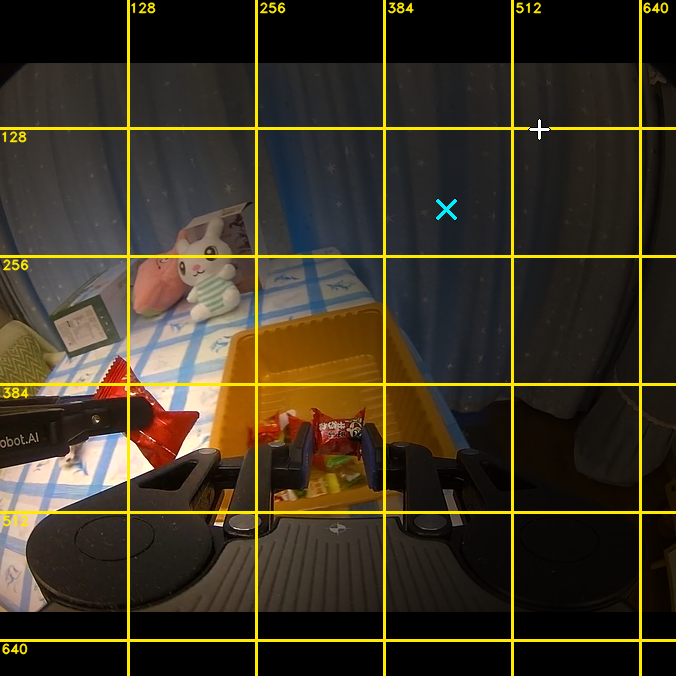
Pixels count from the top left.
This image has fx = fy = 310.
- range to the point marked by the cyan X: 71.4cm.
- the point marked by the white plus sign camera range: 53.7cm.
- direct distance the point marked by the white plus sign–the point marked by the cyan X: 37.5cm.
